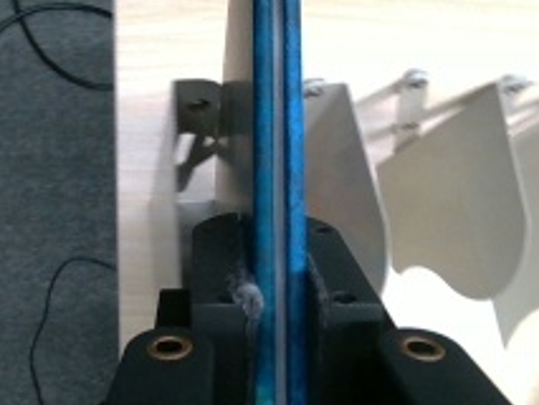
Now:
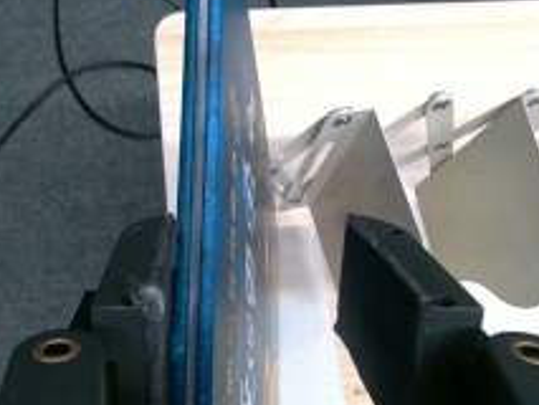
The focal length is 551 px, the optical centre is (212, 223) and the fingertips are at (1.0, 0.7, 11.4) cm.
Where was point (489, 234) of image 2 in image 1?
[448, 220]
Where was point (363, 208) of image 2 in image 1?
[324, 180]
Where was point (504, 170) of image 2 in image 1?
[471, 157]
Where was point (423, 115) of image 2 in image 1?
[396, 92]
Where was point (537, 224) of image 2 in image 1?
[497, 214]
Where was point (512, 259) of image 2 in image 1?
[468, 248]
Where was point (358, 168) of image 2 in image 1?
[324, 141]
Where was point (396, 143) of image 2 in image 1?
[364, 119]
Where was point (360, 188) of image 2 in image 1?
[324, 161]
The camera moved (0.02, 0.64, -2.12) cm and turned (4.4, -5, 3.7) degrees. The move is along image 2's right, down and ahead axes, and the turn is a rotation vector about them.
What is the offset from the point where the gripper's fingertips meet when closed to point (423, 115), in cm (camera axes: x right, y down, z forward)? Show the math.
Match in image 1: (396, 92)
Lens distortion: small
Corrected for the turn = (396, 92) rotated by (-4.4, 5, -3.7) degrees = (440, 119)
Disparity in x = 440 - 423 = 17 px
Pixels from centre = 440 - 212 = 228 px
Depth = (focal length * move right - pixels from centre * move ahead) / disparity = (551 * 0.02 - 228 * (-2.12)) / 17 = (11.02 - (-483.36)) / 17 = 494.38 / 17 = 29.1 cm
Right of the camera = (x - centre x) * depth / focal length = (423 - 212) * 29.1 / 551 = 11.1 cm
Down from the camera = (y - centre y) * depth / focal length = (115 - 223) * 29.1 / 551 = -5.7 cm
From the fingertips = (right, down, depth) - fingertips = (11.1, -5.7, 29.1) - (1.0, 0.7, 11.4) = (10.1, -6.4, 17.7) cm
Would the fingertips close on that exact spot? no
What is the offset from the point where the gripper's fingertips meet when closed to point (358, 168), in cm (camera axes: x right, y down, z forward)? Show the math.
Match in image 1: (324, 141)
Lens distortion: small
Corrected for the turn = (324, 141) rotated by (-4.4, 5, -3.7) degrees = (370, 174)
Disparity in x = 370 - 358 = 12 px
Pixels from centre = 370 - 212 = 158 px
Depth = (focal length * move right - pixels from centre * move ahead) / disparity = (551 * 0.02 - 158 * (-2.12)) / 12 = (11.02 - (-334.96)) / 12 = 345.98 / 12 = 28.8 cm
Right of the camera = (x - centre x) * depth / focal length = (358 - 212) * 28.8 / 551 = 7.6 cm
Down from the camera = (y - centre y) * depth / focal length = (168 - 223) * 28.8 / 551 = -2.9 cm
From the fingertips = (right, down, depth) - fingertips = (7.6, -2.9, 28.8) - (1.0, 0.7, 11.4) = (6.6, -3.6, 17.4) cm
Would the fingertips close on that exact spot? no
